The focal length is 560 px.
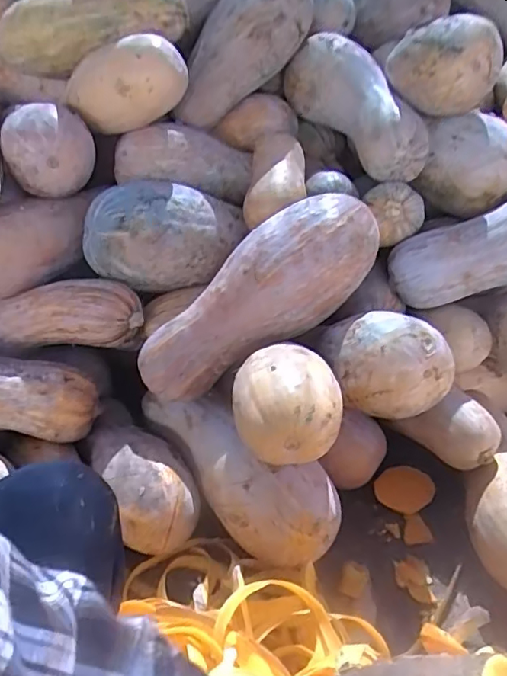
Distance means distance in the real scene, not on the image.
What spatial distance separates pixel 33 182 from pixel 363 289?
0.61 m

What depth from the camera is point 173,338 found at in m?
0.86

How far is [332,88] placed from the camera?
118.4 centimetres

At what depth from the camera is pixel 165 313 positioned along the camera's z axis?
3.170 ft

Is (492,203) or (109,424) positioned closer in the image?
(109,424)

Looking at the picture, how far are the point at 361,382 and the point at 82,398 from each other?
17.49 inches

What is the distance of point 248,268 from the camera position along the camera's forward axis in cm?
86.1

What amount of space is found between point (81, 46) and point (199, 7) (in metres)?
0.24

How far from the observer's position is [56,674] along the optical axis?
0.713 feet

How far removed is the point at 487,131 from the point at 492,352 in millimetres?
416

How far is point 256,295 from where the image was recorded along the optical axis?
87.0 centimetres

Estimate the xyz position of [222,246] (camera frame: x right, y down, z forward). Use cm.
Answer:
(-5.7, -16.7, 102.2)

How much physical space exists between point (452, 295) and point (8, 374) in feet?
2.54

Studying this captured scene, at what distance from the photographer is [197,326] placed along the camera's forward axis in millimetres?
874

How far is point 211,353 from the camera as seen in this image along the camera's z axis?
0.88 metres

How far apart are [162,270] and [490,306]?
2.073 ft

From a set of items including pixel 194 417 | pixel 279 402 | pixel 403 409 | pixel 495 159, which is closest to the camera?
pixel 279 402

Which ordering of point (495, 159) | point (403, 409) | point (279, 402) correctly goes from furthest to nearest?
point (495, 159) → point (403, 409) → point (279, 402)

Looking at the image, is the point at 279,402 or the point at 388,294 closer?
the point at 279,402

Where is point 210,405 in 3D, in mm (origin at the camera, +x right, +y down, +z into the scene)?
(-71, 113, 921)

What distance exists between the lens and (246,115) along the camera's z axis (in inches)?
47.48

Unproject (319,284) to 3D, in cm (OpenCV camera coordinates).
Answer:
(10.1, -8.2, 86.2)

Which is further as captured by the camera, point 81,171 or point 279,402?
point 81,171
